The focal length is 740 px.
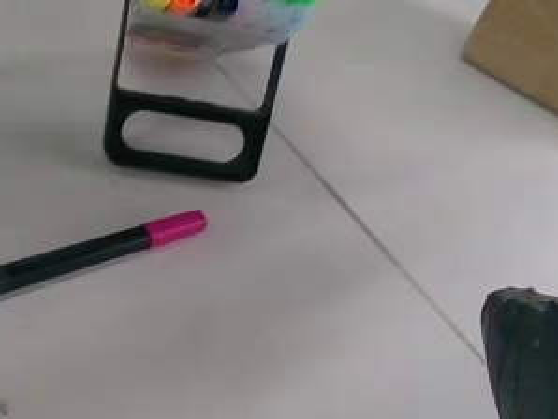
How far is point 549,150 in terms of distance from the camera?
1.516 ft

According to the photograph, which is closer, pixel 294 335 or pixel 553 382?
pixel 553 382

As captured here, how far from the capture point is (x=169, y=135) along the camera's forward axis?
34.8 centimetres

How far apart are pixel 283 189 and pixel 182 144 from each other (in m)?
0.052

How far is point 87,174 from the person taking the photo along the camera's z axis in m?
0.317

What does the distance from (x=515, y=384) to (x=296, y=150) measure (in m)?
0.288

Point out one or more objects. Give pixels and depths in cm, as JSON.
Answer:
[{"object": "holder", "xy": [216, 17], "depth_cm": 29.3}]

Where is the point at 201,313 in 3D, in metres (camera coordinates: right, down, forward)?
(-0.030, 0.040, 0.278)

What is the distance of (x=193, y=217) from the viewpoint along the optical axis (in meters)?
0.306

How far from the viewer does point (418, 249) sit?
1.146ft

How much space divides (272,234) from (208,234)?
1.16 inches

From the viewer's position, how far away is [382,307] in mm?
312

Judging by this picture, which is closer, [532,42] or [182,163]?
[182,163]

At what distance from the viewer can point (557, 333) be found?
0.289 ft

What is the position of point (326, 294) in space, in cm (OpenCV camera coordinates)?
(1.9, 3.5, 30.8)

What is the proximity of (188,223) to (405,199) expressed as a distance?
0.123m

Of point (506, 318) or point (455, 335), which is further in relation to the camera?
point (455, 335)

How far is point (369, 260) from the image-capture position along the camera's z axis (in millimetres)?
333
